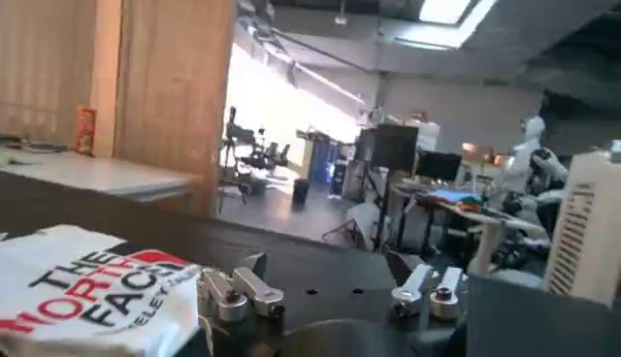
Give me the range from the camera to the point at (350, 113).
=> about 21.2 ft
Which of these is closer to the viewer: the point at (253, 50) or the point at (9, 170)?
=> the point at (9, 170)
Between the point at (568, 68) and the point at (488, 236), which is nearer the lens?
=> the point at (488, 236)
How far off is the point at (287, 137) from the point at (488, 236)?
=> about 17.4 ft
